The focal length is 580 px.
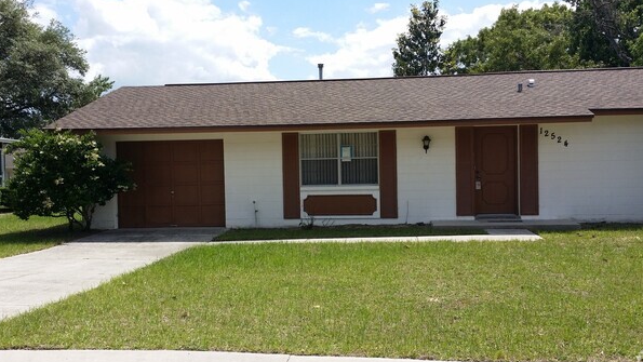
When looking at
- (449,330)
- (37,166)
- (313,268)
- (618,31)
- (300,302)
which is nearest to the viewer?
(449,330)

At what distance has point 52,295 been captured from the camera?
750cm

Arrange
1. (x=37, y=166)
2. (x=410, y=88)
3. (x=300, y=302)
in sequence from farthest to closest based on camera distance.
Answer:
(x=410, y=88) → (x=37, y=166) → (x=300, y=302)

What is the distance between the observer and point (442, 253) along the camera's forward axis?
393 inches

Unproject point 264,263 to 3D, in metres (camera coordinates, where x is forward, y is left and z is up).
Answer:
(9.45, 0.94, -1.34)

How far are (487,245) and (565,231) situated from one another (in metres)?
3.10

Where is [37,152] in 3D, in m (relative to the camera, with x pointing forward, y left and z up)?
(13.10, 6.49, 0.64)

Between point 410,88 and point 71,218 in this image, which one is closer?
point 71,218

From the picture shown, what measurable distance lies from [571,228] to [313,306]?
852 cm

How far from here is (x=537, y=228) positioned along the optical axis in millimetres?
13072

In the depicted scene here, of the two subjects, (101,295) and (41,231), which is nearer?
(101,295)

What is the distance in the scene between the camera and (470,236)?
12.1 meters

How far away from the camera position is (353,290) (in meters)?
7.36

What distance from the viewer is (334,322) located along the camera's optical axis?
5.93 meters

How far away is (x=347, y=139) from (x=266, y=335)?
9.42m

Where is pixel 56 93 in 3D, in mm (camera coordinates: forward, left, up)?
(33046, 15248, 5042)

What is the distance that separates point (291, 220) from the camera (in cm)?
1466

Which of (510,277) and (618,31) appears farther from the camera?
(618,31)

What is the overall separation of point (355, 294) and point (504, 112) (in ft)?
26.6

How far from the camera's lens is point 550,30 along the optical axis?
40.2 meters

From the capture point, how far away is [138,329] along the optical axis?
582 cm

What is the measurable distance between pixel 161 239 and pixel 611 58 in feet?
102

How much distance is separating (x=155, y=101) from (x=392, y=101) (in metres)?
6.82
